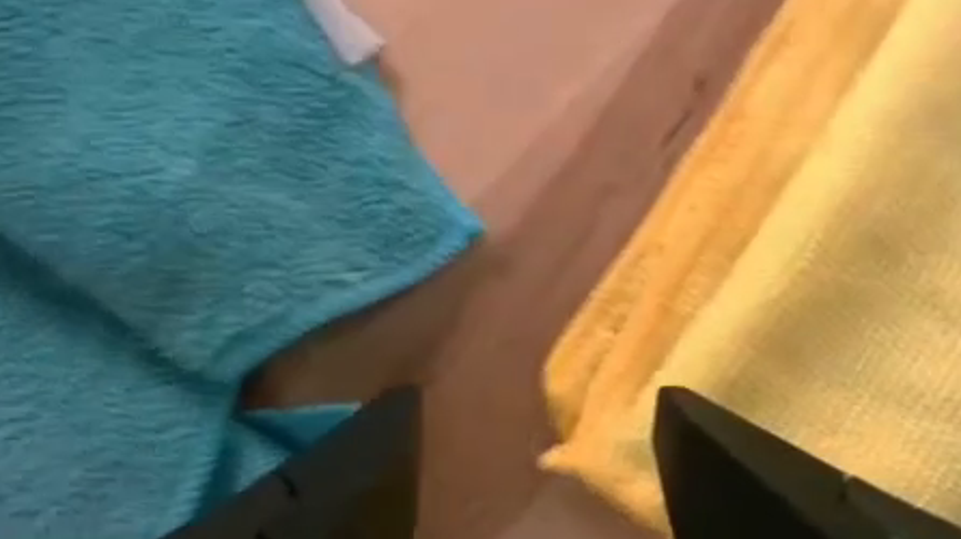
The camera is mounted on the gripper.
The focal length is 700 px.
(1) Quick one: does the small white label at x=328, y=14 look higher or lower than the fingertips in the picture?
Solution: Higher
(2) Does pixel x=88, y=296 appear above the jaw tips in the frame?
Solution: Yes
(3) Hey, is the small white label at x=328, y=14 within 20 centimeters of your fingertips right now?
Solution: Yes
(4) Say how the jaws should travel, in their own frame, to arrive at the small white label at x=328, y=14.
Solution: Left 4.7 centimeters, then up 6.2 centimeters, then forward 7.6 centimeters
